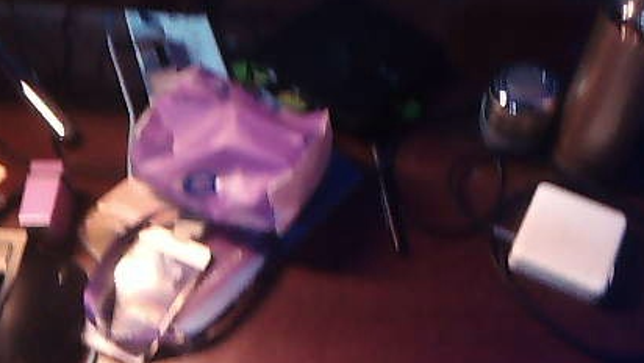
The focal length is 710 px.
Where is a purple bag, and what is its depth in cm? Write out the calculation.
Location: (233, 158)
Endpoints: (140, 122), (317, 183)
Span in pixels = sqrt((317 - 140)^2 + (183 - 122)^2) = 187 px
Real span: about 14.7 cm
Depth = focal length * real span / span in pixels = 710 * 14.7 / 187 = 55.8 cm
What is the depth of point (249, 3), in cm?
75.9
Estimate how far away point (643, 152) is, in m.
0.674
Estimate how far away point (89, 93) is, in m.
0.685
